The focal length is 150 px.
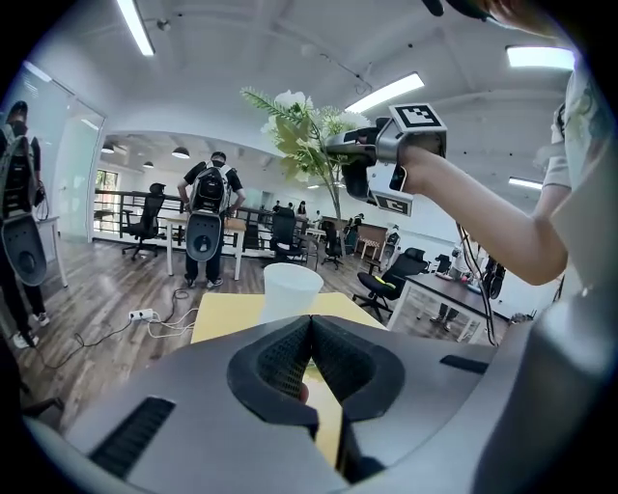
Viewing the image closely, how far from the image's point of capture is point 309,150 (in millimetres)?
202

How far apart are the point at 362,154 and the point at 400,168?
63 mm

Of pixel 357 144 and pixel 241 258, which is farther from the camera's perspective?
pixel 241 258

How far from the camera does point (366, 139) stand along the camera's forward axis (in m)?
0.16

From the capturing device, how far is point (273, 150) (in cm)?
276.9

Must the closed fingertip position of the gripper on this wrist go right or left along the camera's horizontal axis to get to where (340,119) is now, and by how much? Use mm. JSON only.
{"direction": "right", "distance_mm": 44}

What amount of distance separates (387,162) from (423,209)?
18.696ft

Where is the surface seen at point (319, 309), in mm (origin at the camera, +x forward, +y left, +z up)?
(588, -43, -277)

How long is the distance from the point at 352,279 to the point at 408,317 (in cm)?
141.4

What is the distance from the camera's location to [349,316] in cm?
55.4

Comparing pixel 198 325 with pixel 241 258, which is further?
pixel 241 258

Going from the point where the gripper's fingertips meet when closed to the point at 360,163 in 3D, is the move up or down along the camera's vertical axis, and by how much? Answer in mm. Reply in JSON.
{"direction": "up", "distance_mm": 176}

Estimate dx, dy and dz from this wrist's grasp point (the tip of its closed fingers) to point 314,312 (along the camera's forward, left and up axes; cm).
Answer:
(44.9, -1.4, -22.2)

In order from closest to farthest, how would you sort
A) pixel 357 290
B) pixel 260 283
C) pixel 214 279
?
pixel 214 279
pixel 260 283
pixel 357 290

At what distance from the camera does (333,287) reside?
2.59m

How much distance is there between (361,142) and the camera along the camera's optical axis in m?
0.17

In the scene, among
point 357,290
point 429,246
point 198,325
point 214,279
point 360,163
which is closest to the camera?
point 360,163

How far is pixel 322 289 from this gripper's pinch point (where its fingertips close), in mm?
2376

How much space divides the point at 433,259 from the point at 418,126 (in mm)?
5492

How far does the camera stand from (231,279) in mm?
1963

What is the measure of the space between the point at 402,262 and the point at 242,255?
115.22 inches

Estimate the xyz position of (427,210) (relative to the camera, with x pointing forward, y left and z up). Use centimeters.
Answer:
(412.4, -401.2, 112.5)

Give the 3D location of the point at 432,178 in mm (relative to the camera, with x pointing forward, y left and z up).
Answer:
(133, -144, 78)

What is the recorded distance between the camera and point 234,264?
2.44 metres

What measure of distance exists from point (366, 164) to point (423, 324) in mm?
2851

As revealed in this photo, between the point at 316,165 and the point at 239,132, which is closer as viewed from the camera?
the point at 316,165

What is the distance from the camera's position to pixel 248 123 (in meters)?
2.38
